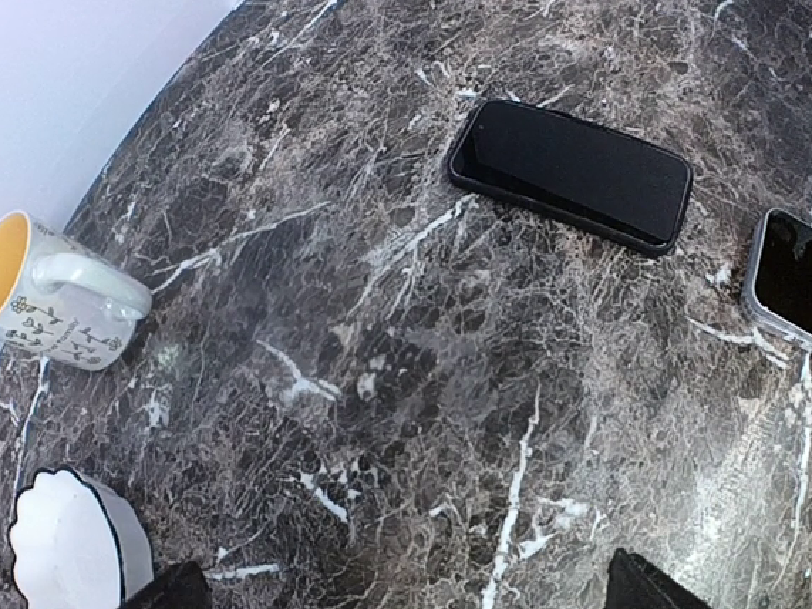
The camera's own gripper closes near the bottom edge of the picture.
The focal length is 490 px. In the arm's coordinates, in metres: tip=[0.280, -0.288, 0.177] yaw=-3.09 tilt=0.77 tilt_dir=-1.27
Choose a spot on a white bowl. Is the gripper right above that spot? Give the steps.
White bowl: pixel (77, 538)
Going straight down, the gripper lands at: (477, 533)
Error right in the picture: about -0.295 m
Error up in the picture: about -0.028 m
Picture right, in the arm's axes = (cos(yaw), sin(yaw)) = (cos(-3.09), sin(-3.09)) = (-0.999, -0.052)
Picture up, in the arm's axes = (-sin(yaw), cos(yaw)) = (0.052, -0.999)
Move = error right * picture right + error up * picture up = -0.295 * (-0.999, -0.052) + (-0.028) * (0.052, -0.999) = (0.293, 0.043) m
Target = tip + move = (0.280, -0.288) + (0.293, 0.043) = (0.573, -0.245) m
Distance to move = sqrt(0.293^2 + 0.043^2) = 0.296 m
Lined up (within 0.02 m)? 0.296 >= 0.02, so no
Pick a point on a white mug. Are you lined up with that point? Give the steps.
White mug: pixel (43, 296)
Going straight down, the gripper lands at: (477, 533)
Error right in the picture: about -0.246 m
Error up in the picture: about 0.127 m
Picture right, in the arm's axes = (cos(yaw), sin(yaw)) = (cos(-3.09), sin(-3.09)) = (-0.999, -0.052)
Picture up, in the arm's axes = (-sin(yaw), cos(yaw)) = (0.052, -0.999)
Move = error right * picture right + error up * picture up = -0.246 * (-0.999, -0.052) + 0.127 * (0.052, -0.999) = (0.252, -0.114) m
Target = tip + move = (0.280, -0.288) + (0.252, -0.114) = (0.532, -0.402) m
Distance to move = sqrt(0.252^2 + (-0.114)^2) = 0.277 m
Lined up (within 0.02 m)? 0.277 >= 0.02, so no
